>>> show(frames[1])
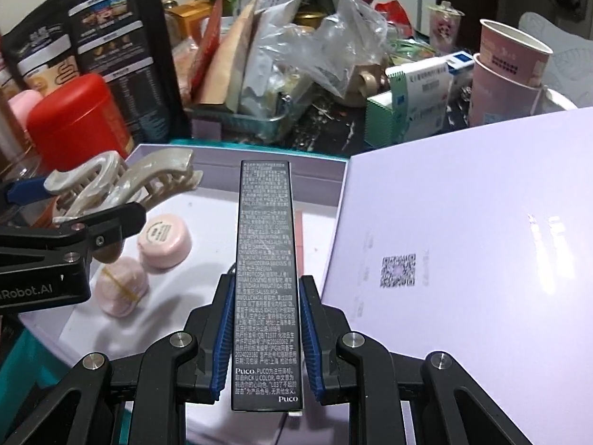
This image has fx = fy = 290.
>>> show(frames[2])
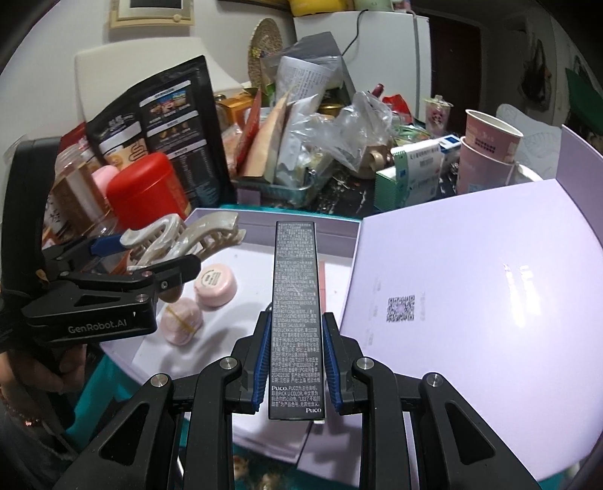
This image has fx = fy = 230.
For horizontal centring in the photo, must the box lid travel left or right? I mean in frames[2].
left
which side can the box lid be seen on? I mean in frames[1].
right
